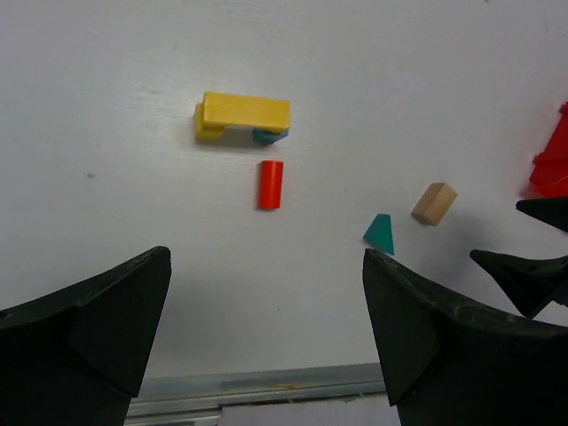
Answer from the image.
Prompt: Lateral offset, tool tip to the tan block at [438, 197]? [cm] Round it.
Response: Right: 20 centimeters.

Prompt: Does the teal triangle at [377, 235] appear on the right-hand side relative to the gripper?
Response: Yep.

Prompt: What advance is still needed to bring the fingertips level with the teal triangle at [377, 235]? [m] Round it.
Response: 0.16 meters.

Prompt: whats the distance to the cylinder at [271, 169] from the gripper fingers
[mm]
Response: 224 millimeters.

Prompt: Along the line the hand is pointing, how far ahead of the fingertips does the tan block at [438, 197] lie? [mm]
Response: 206 millimeters.

